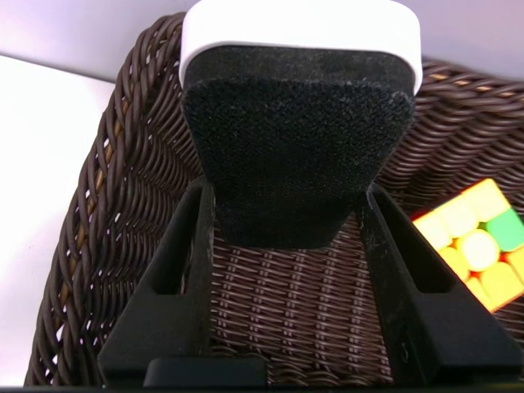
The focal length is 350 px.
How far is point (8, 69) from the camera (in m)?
0.27
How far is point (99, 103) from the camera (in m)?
0.27
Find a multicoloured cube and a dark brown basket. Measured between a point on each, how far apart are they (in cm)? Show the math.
Multicoloured cube: pixel (473, 228), depth ≈ 17.8 cm
Dark brown basket: pixel (510, 131), depth ≈ 16.7 cm
Difference in the image plane ≈ 4.9 cm
Depth difference = 17.8 − 16.7 = 1.1 cm
Distance = √(difference in the image plane² + depth difference²) = √(4.9² + 1.1²) = 5.0 cm
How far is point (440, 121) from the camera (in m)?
0.17
